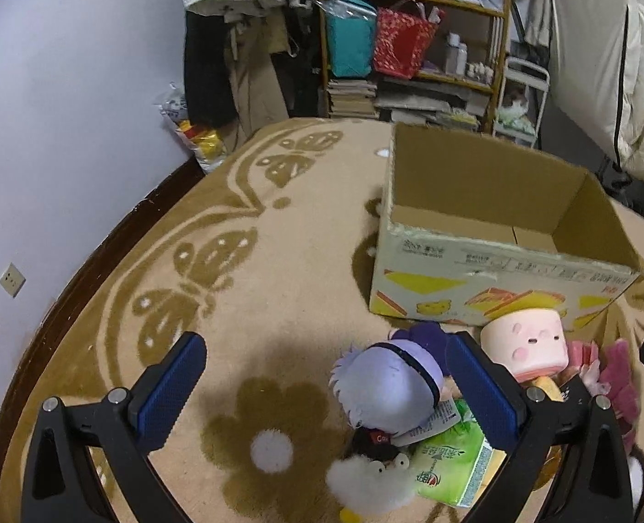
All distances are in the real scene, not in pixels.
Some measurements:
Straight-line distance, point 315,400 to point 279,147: 430 millimeters.
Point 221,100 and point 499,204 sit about 1011 millimeters from each other.
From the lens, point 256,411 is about 196 millimeters away.
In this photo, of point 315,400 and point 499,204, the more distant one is point 499,204.
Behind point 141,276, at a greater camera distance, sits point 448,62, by 535 millimeters.
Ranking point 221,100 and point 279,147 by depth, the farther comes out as point 221,100.
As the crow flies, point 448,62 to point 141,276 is 1202 millimeters.
